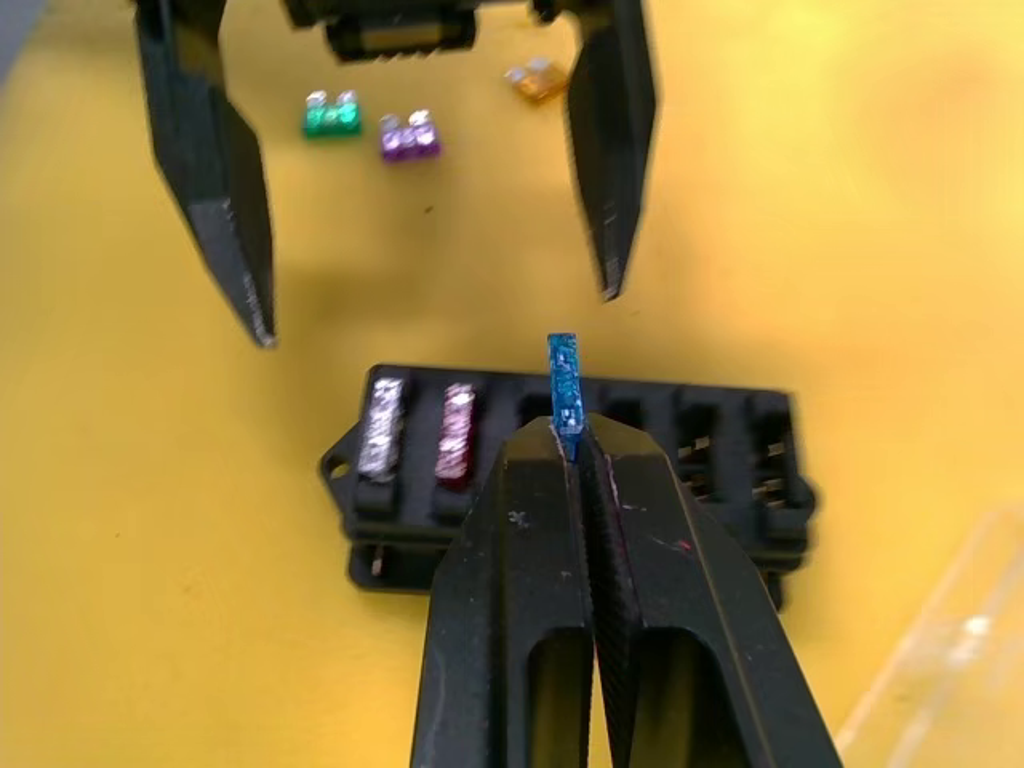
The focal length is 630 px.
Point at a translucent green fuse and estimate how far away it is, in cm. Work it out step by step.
Position in the image: (336, 119)
Edge pixels: (306, 114), (359, 114)
Size in pixels = 359 − 306 = 53 px
Real size ≈ 1.7 cm
Depth = focal length × real size / size in pixels = 630 × 1.7 / 53 = 20.2 cm
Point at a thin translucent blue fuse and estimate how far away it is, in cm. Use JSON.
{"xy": [567, 400], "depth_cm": 9.9}
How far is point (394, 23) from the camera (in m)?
0.150
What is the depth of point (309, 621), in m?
0.134
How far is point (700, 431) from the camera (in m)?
0.136
